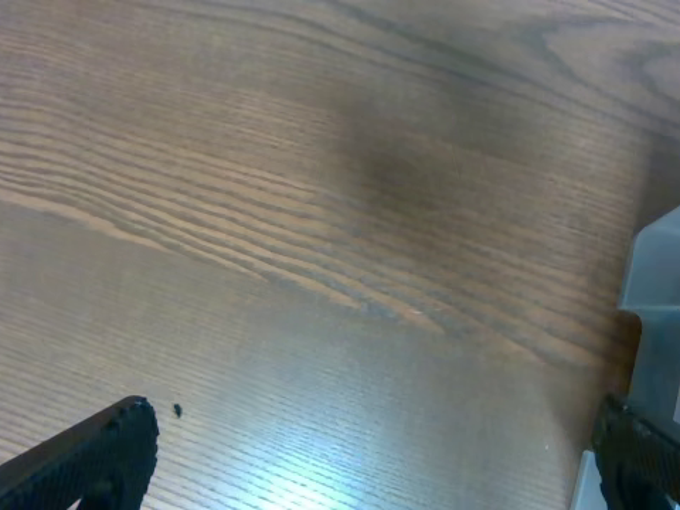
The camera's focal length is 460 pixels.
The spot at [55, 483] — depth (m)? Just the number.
0.069
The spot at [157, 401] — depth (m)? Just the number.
0.342
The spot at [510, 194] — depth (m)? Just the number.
0.350
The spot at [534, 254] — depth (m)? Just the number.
0.341
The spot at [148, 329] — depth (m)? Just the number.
0.353
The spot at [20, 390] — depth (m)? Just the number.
0.352
